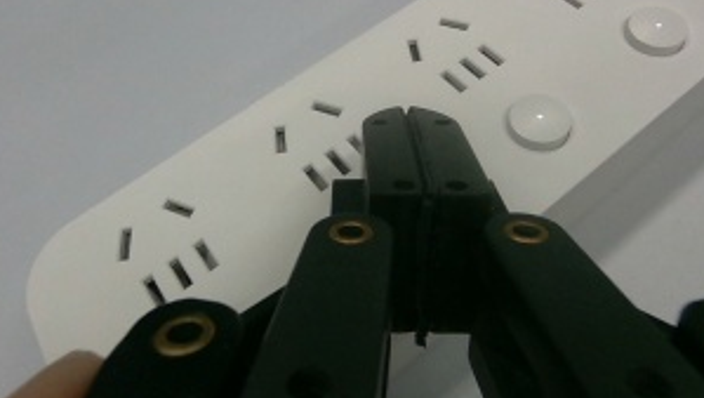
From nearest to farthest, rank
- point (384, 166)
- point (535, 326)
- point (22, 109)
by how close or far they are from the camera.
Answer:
1. point (535, 326)
2. point (384, 166)
3. point (22, 109)

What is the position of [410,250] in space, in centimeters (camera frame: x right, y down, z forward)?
(1.0, 0.8, 8.3)

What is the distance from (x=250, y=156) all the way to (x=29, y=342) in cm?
8.1

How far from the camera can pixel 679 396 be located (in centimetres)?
5.0

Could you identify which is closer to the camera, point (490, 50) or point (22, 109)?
point (490, 50)

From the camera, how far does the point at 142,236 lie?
11.4 centimetres

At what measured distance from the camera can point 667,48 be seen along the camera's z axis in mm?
118

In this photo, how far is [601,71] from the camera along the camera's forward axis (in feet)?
0.392

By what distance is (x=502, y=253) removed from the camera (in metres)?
0.072

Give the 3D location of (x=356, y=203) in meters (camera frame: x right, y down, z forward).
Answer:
(0.001, 0.001, 0.091)

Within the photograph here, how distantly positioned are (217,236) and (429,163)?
2.01 inches

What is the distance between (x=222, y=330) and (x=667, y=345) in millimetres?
51

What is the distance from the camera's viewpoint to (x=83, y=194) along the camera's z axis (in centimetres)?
15.9

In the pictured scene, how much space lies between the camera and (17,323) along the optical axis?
14.2cm

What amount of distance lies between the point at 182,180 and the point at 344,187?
0.149 feet

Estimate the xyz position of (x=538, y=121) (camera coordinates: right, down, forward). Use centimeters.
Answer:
(4.2, -1.8, 11.3)

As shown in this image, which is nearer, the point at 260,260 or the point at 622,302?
the point at 622,302

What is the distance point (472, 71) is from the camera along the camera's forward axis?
5.03 inches

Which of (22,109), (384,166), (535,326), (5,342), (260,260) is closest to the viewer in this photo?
(535,326)

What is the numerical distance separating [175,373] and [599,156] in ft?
0.310

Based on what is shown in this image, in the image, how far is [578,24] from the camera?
12.7 centimetres

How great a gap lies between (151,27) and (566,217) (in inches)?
6.30

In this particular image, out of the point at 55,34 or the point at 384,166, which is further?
the point at 55,34
